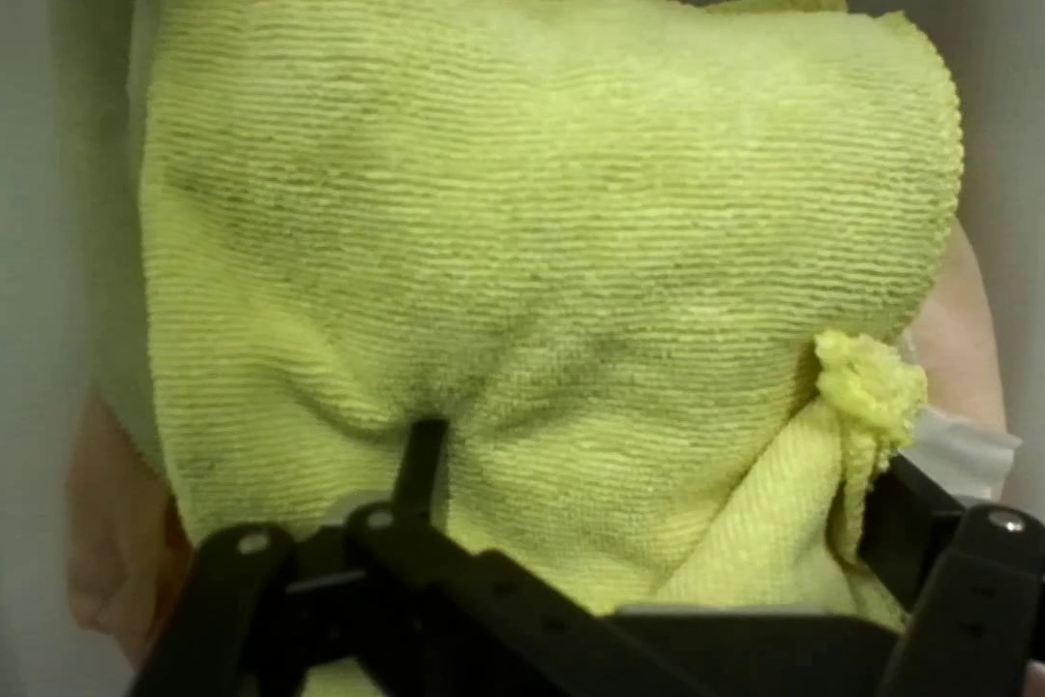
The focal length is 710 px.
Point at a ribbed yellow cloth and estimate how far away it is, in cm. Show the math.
Pixel: (555, 221)
Edges: (147, 286), (914, 314)
Apparent span = √((914 - 147)² + (314 - 286)²) = 768 px
Physical span ≈ 14.8 cm
Depth = focal length × physical span / apparent span = 710 × 14.8 / 768 = 13.7 cm
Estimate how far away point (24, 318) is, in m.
0.154
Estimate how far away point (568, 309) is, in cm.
13.1
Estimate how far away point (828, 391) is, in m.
0.134
